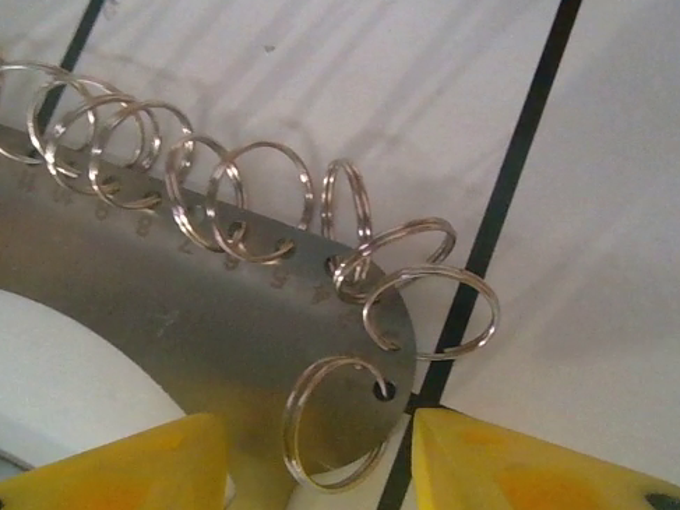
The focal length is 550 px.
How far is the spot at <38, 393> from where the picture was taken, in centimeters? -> 11.1 cm
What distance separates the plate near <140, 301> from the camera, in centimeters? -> 11.0 cm
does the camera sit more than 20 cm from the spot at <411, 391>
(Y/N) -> N
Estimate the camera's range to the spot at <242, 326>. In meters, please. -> 0.108 m
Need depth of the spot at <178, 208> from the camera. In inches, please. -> 4.4 in
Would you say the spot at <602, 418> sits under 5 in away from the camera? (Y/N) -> Y
